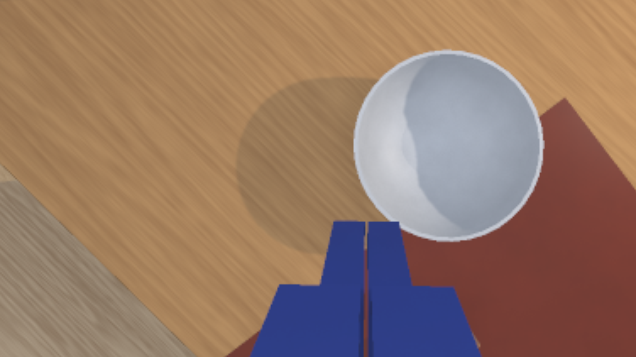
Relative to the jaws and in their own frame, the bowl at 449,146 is 7.4 cm to the right, 0.2 cm up and 18.1 cm forward.
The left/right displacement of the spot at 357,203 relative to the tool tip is 0.8 cm to the left.
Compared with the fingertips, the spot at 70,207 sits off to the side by 26.2 cm to the left.
